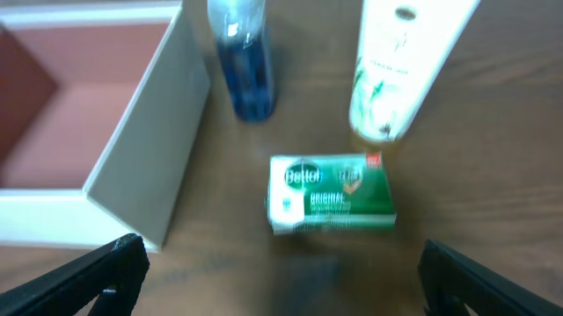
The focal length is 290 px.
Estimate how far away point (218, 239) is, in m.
0.22
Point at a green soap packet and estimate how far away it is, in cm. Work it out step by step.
Location: (329, 193)
Edge pixels: (268, 195), (388, 191)
Span in pixels = √((388 - 268)² + (195 - 191)²) = 120 px
Physical span ≈ 8.3 cm
Distance = focal length · physical span / span in pixels = 290 · 8.3 / 120 = 20.1 cm
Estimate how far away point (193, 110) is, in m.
0.27
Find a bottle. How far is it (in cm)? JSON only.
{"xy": [237, 16], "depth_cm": 20.3}
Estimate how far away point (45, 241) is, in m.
0.22
